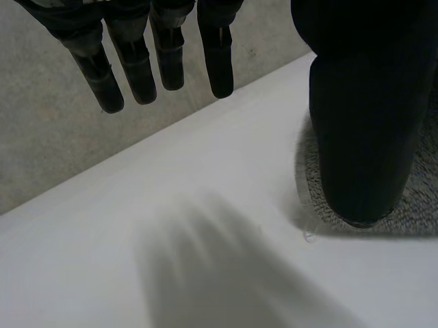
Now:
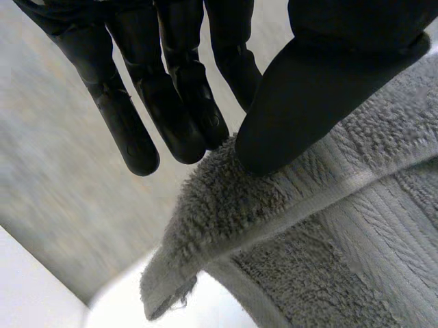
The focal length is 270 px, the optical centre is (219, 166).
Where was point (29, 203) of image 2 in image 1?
out of view
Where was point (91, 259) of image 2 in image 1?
out of view
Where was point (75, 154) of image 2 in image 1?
out of view
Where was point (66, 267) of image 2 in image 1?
out of view
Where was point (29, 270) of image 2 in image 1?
out of view
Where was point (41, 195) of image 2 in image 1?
out of view
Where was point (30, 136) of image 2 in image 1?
out of view
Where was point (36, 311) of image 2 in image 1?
out of view
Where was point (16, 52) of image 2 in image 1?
out of view
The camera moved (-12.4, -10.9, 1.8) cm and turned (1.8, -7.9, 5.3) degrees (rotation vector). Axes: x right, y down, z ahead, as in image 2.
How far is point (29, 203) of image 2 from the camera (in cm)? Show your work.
Same point in image 1: out of view, so can't triangulate
Depth by eye ≈ 53.6 cm
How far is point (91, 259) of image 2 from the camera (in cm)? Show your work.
Same point in image 1: out of view, so can't triangulate
Depth by eye ≈ 59.4 cm
